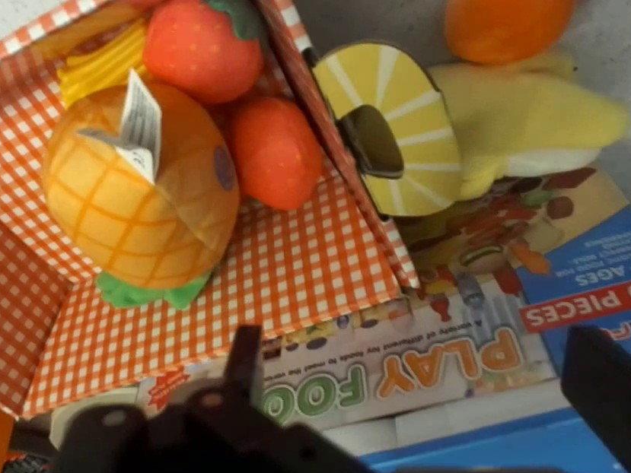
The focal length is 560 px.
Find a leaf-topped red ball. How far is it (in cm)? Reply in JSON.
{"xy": [202, 54], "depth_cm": 23.8}
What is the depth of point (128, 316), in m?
0.355
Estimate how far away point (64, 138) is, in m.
0.232
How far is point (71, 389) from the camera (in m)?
0.341
